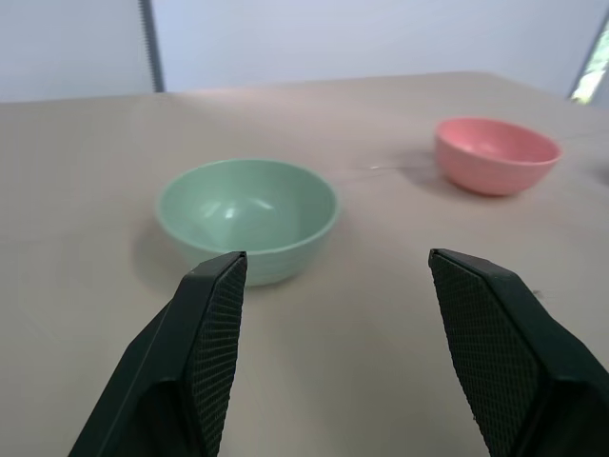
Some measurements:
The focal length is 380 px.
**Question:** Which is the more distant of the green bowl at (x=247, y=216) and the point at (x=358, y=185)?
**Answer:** point at (x=358, y=185)

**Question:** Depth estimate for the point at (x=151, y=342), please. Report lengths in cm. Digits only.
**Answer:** 6.1

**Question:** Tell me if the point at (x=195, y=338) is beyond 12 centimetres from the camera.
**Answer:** no

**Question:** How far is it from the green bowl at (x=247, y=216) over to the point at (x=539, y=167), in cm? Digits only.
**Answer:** 29.1

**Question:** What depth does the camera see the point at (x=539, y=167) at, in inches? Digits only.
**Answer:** 14.6

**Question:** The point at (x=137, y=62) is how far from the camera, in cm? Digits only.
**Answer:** 78.4

